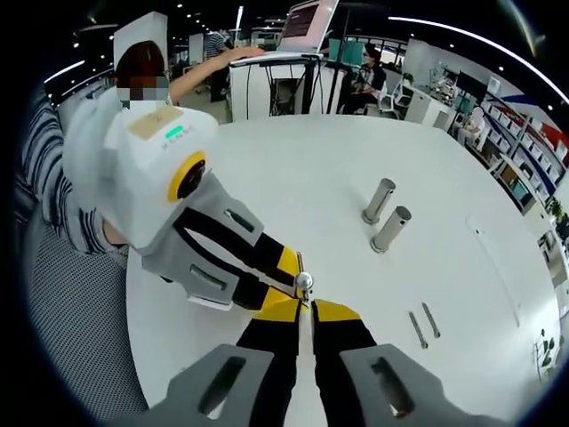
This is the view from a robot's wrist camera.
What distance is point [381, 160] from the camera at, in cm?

about 34.9 centimeters

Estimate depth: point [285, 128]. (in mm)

about 394 millimeters

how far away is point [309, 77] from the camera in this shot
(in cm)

about 57.4 centimeters

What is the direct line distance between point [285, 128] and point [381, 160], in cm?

about 22.3 centimeters

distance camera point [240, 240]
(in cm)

about 13.4 centimeters

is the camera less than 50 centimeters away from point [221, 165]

yes

